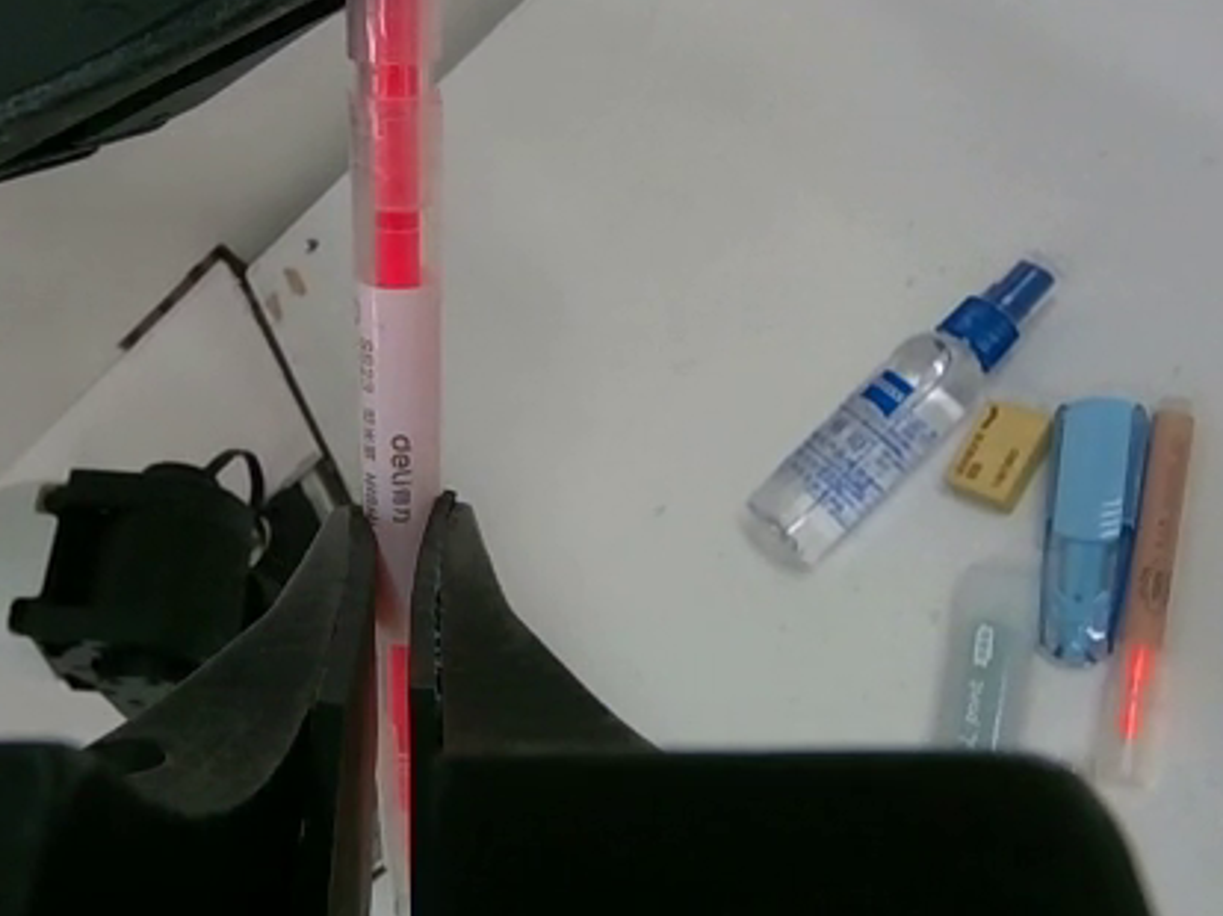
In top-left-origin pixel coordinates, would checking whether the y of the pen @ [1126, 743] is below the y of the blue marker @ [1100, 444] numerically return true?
no
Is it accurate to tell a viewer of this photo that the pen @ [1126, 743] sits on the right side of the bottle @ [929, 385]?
yes
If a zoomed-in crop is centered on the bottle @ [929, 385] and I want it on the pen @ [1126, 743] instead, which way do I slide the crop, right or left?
right
